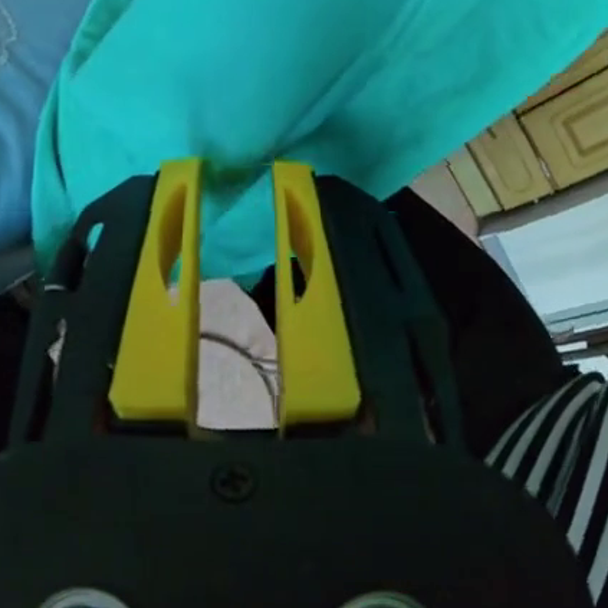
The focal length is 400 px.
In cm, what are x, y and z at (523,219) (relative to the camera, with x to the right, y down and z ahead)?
(118.3, -37.6, 199.6)

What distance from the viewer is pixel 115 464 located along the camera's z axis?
0.181 feet

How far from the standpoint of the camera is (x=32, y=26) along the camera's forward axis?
321 mm

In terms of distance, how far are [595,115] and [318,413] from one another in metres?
2.254

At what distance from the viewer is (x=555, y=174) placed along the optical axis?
190.2 centimetres

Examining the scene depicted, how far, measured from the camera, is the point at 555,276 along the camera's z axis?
2.066 metres

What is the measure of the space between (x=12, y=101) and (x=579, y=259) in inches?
93.82

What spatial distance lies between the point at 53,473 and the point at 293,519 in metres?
0.035

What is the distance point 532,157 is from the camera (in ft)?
6.077

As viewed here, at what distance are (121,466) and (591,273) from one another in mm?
2433

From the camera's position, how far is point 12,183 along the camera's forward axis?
310 mm

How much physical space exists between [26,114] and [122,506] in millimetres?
423

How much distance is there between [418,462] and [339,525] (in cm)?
1.5

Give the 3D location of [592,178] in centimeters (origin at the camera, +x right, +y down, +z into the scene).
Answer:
(152.5, -51.8, 177.6)

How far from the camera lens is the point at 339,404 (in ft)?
0.243

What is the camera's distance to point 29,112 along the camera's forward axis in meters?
0.316

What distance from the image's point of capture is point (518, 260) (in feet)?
7.046

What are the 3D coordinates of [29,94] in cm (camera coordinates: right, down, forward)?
(-28.7, -20.5, 31.7)
